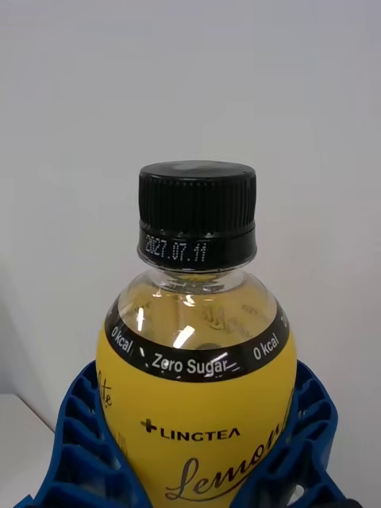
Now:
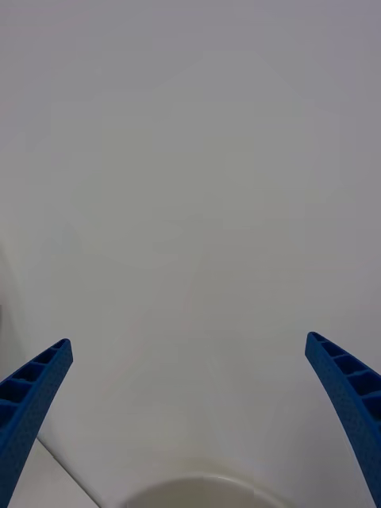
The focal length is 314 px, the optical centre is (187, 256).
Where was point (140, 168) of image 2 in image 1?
[118, 128]
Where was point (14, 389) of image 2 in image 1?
on the gripper
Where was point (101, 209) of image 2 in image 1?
[80, 179]
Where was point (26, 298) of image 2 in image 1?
[13, 281]
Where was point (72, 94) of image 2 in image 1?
[35, 42]
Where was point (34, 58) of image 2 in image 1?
out of view
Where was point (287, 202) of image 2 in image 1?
[293, 158]
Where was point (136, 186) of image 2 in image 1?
[115, 150]
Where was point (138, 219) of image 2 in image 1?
[120, 188]
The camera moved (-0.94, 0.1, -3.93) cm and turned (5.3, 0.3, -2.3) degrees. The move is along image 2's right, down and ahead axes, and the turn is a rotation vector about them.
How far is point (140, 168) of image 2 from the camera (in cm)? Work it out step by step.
Same point in image 1: (118, 128)
Lens distortion: small
With the camera's turn undone = (118, 128) rotated by (-5.3, -0.3, 2.3) degrees = (123, 158)
Shift in x = 123 - 140 = -17 px
Pixels from centre = 123 - 187 = -64 px
Depth = (focal length × move right - pixels from centre × move ahead) / shift = (314 × (-0.94) - (-64) × (-3.93)) / (-17) = (-295.16 - 251.52) / (-17) = -546.68 / (-17) = 32.2 cm
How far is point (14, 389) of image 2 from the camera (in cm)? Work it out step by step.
Same point in image 1: it moves with the camera, so can't triangulate
Depth by eye ≈ 10.8 cm
